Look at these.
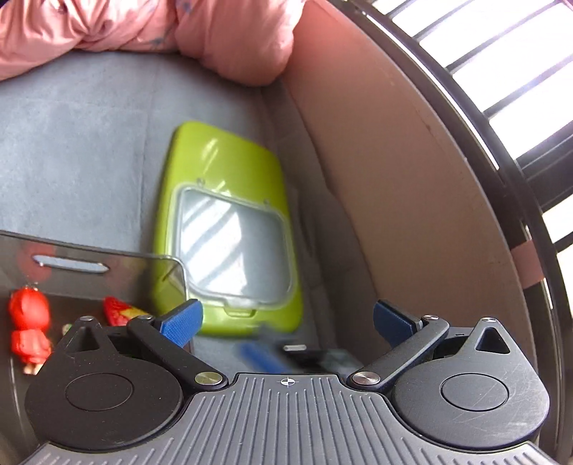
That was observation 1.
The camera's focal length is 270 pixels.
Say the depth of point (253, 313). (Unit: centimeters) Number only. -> 35.7
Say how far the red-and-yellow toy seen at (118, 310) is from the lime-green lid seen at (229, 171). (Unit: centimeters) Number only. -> 30.4
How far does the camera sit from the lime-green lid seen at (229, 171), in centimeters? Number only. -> 45.1
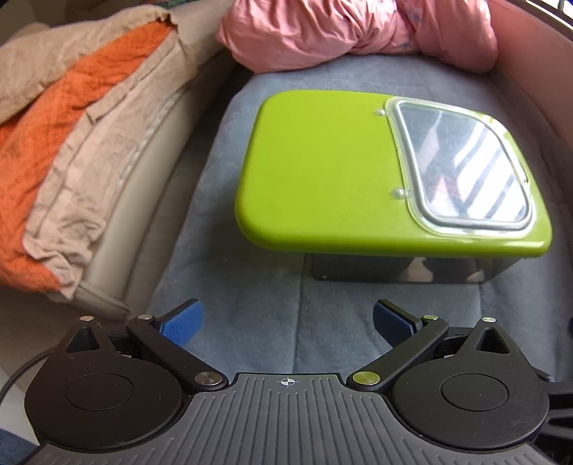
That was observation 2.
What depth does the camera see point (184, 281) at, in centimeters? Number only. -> 36.8
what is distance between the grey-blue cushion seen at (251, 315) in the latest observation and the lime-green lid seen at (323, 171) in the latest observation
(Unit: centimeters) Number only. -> 20.2
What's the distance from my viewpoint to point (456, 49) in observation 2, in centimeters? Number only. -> 55.2
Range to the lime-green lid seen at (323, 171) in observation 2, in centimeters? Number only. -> 25.5
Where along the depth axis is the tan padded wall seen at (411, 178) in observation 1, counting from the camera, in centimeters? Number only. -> 41.6
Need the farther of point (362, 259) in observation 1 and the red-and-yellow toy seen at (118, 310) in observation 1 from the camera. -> point (362, 259) in observation 1
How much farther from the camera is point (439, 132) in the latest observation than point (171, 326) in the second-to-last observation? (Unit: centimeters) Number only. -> 17.5
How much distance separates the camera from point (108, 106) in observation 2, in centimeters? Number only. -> 48.7
